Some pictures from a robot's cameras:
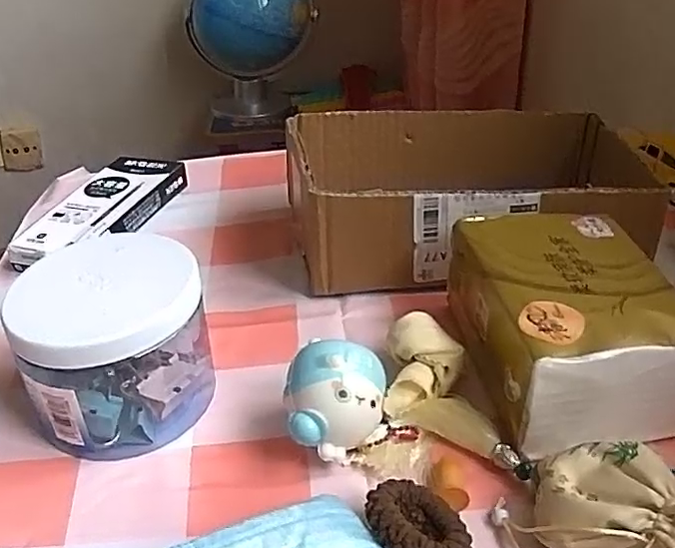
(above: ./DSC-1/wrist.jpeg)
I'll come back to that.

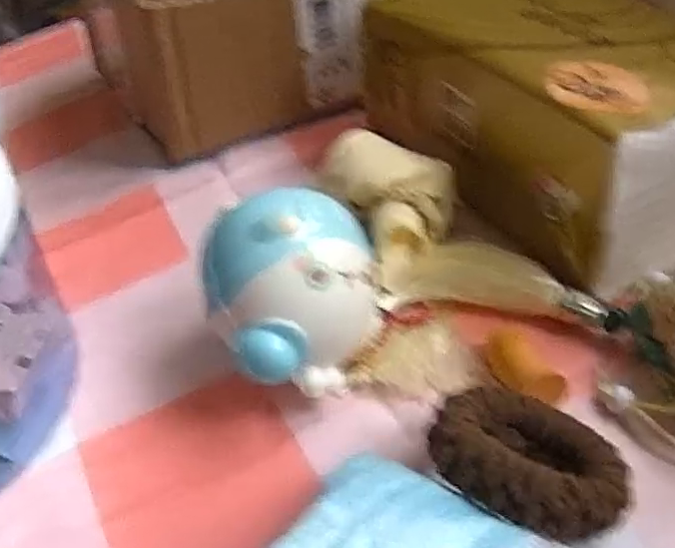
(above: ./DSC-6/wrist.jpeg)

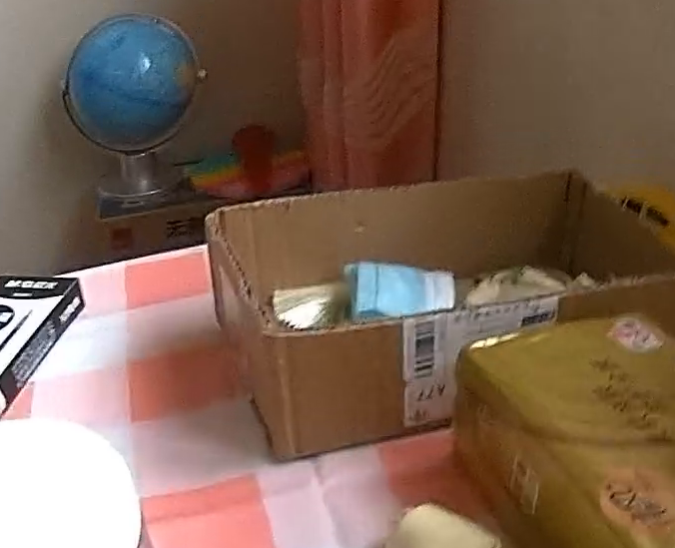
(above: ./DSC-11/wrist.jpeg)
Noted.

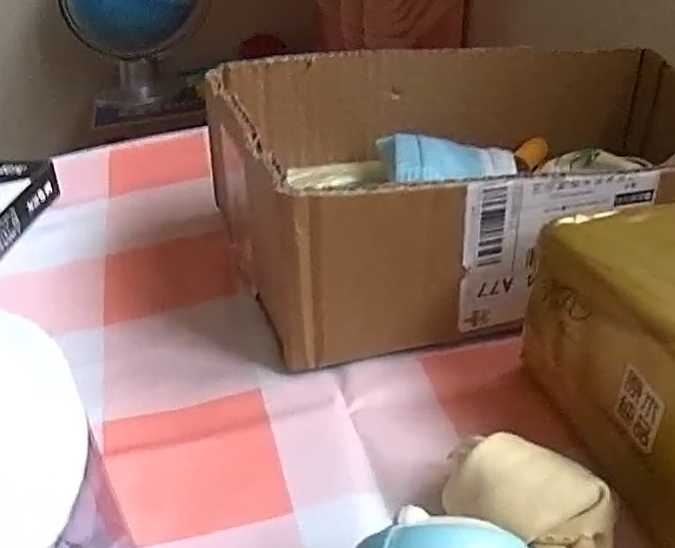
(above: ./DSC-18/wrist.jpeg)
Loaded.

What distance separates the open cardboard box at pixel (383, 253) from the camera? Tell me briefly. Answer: It's about 23.0 centimeters away.
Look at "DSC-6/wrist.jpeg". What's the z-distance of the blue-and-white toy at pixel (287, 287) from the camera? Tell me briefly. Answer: It's roughly 17.6 centimeters from the lens.
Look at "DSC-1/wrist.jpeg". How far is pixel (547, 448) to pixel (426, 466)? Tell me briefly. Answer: Close to 5.6 centimeters.
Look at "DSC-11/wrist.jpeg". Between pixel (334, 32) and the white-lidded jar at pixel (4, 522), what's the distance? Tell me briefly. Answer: About 79.0 centimeters.
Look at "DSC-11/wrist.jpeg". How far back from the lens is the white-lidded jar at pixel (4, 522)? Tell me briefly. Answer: I'd estimate 20.8 centimeters.
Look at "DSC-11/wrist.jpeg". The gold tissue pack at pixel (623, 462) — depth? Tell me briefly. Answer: It's about 22.9 centimeters away.
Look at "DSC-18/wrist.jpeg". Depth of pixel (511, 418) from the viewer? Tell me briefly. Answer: Depth: 23.0 centimeters.
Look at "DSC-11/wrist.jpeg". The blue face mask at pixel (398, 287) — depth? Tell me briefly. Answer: That's 37.6 centimeters.
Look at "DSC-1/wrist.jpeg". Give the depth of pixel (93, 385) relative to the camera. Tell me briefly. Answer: 31.6 centimeters from the camera.
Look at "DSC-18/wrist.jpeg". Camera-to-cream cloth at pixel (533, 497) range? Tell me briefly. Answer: 17.2 centimeters, roughly.
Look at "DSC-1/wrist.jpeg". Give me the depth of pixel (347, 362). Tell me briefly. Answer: I'd estimate 31.9 centimeters.
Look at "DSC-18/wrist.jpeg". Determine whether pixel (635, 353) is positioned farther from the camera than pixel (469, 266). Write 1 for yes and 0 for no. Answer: 0
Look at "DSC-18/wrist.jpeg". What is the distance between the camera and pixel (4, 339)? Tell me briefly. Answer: About 16.3 centimeters from the camera.
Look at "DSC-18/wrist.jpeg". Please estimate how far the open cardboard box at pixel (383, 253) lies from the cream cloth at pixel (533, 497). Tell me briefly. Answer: About 9.1 centimeters, straight-line.
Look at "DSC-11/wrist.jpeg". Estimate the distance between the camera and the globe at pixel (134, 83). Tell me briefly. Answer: 103.1 centimeters, roughly.
